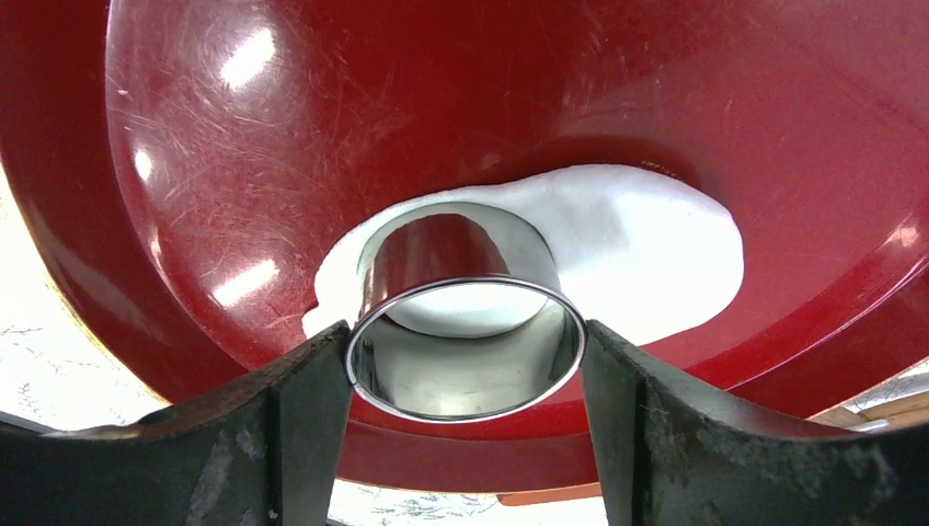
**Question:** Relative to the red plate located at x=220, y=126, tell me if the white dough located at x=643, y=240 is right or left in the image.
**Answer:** right

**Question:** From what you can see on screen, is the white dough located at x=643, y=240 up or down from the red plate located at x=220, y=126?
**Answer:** down

